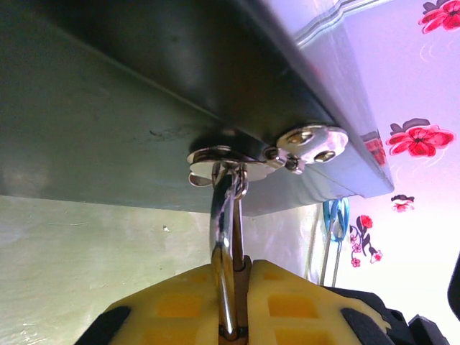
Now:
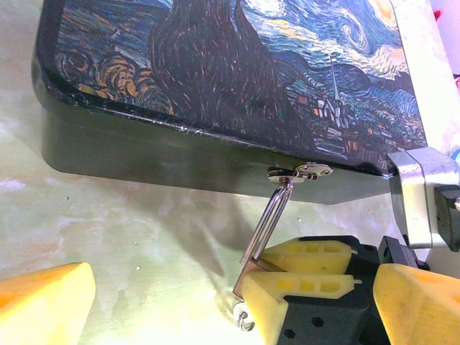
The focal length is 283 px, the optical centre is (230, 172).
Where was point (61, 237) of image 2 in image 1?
out of view
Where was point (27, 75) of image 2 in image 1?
out of view
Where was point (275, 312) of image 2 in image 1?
out of view
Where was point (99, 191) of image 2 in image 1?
out of view
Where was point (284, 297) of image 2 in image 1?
out of view
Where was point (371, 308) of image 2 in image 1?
out of view
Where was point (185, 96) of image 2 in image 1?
out of view
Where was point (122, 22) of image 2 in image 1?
out of view
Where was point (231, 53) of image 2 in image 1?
out of view
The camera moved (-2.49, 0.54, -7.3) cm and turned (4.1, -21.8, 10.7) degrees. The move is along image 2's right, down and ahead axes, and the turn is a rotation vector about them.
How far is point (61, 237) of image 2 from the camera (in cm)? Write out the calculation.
Match in image 1: out of view, so can't triangulate
Depth by eye: about 14.4 cm
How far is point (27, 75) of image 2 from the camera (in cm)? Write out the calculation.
Match in image 1: out of view, so can't triangulate
Depth by eye: about 15.4 cm
